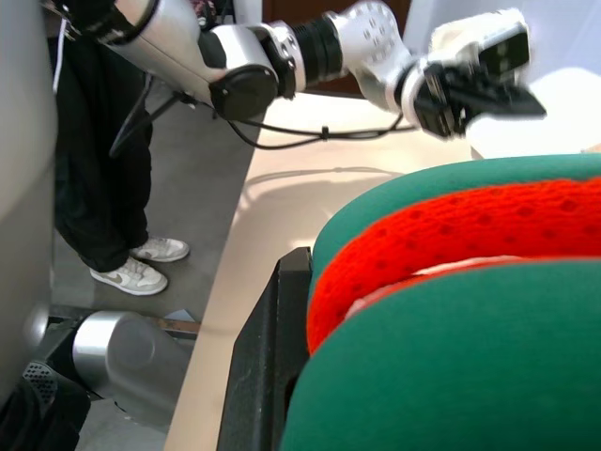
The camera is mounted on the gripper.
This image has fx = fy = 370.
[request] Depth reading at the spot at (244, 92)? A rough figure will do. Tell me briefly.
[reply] Looks like 33 centimetres.
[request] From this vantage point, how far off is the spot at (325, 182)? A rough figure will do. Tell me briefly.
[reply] Looks like 46 centimetres.
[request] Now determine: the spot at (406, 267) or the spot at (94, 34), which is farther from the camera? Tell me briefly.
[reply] The spot at (94, 34) is further.
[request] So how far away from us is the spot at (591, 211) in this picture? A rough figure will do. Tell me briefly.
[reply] 6 centimetres, roughly.
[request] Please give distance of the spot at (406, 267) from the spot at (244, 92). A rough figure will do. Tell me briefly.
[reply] Just about 30 centimetres.
